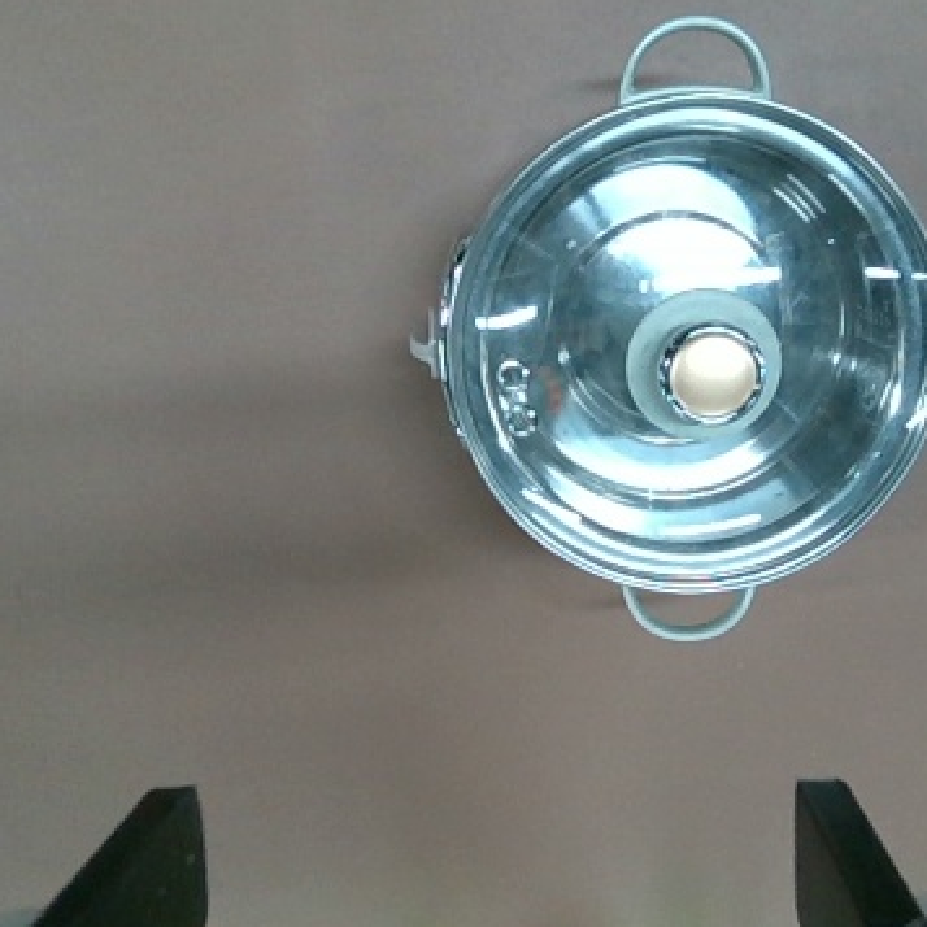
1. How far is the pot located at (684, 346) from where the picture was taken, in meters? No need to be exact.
It's 0.44 m away.
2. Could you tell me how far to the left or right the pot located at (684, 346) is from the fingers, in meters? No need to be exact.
0.06 m right, roughly.
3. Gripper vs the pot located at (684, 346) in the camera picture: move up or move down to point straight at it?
In the picture, up.
